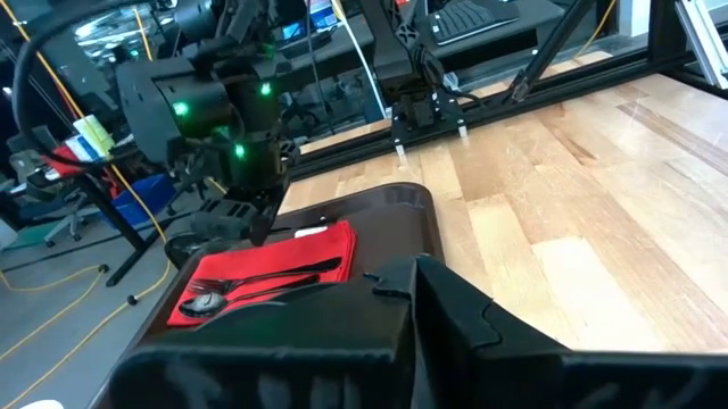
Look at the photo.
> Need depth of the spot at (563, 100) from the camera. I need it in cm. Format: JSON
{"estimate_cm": 57.8}
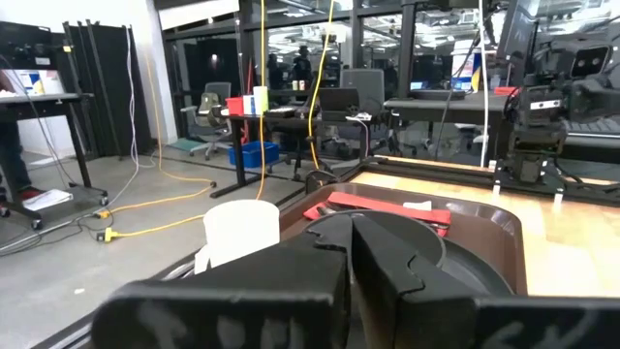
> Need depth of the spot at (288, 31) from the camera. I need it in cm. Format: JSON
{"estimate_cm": 406.1}
